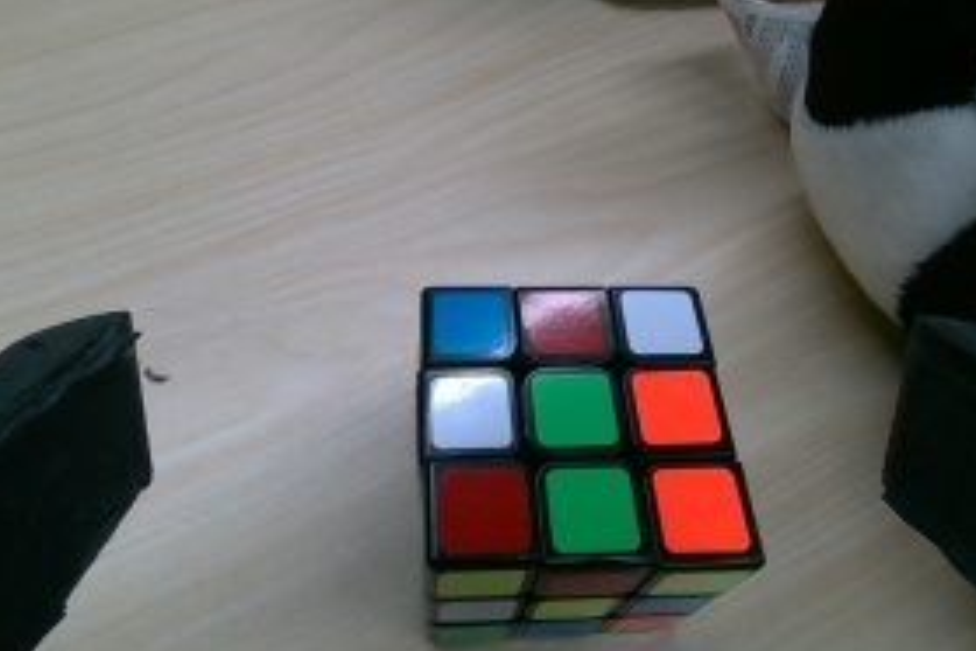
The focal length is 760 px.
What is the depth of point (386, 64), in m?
0.28
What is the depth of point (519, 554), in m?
0.12
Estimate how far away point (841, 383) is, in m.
0.20
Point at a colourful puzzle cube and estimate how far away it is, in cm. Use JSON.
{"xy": [585, 484], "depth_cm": 12.8}
